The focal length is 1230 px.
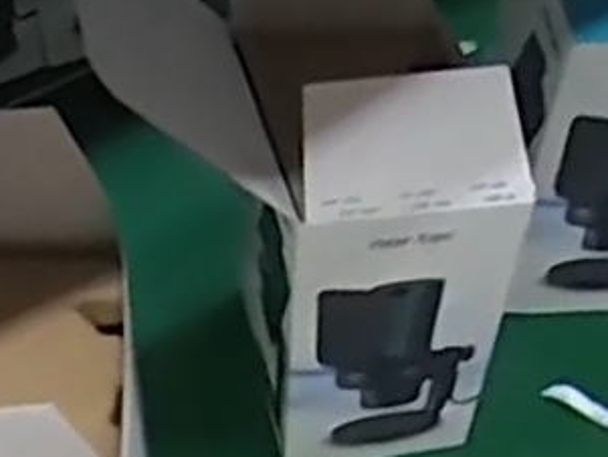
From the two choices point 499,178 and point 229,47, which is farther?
point 229,47

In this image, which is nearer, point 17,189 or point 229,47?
point 17,189

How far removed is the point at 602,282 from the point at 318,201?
11.80 inches

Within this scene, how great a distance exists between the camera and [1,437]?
1.495ft

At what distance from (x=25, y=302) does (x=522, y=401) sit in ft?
1.365

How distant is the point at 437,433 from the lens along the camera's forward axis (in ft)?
2.407

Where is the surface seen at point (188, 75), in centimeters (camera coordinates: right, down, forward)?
(-5.3, -7.0, 57.1)

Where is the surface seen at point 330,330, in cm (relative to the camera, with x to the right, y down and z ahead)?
(1.4, 5.3, 64.3)

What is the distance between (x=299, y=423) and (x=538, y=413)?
233 mm

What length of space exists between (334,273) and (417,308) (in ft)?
0.183

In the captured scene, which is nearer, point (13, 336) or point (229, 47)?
point (13, 336)

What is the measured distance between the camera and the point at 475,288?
63.4 cm

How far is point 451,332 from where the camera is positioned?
2.178ft

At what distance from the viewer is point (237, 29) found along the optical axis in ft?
2.169

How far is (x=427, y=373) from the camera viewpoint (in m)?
0.690

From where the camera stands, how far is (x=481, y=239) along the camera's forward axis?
605mm

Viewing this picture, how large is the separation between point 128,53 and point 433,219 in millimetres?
172

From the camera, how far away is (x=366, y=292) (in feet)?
2.044

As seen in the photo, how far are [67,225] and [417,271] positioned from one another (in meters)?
0.174

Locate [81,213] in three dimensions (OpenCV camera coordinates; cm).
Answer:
(-10.3, -0.7, 56.9)

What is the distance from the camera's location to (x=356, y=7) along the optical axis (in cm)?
65.6
